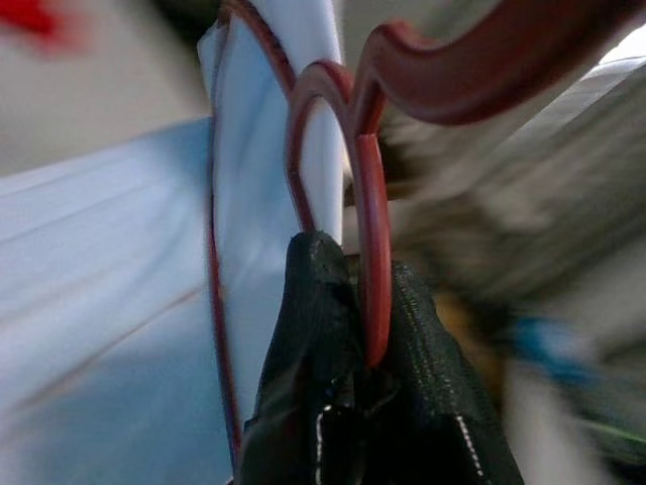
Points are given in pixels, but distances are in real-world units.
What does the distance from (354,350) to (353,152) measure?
0.112ft

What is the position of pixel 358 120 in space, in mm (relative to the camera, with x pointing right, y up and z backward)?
(6, 21, -70)

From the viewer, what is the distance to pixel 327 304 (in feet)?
0.21

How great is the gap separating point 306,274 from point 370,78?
0.04 m

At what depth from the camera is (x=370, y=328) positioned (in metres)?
0.06

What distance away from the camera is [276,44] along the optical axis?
0.429 ft

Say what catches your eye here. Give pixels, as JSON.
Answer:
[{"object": "red hanger", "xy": [365, 232]}]

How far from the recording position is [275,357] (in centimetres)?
6.2

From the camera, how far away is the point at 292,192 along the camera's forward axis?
13.3 centimetres

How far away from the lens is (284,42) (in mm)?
128

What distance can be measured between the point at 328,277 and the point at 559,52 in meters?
0.05

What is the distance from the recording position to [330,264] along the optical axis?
0.248 ft

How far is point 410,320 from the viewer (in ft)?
0.21

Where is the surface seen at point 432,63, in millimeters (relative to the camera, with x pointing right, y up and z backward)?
(16, 26, -59)

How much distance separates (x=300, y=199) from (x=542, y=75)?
0.276ft
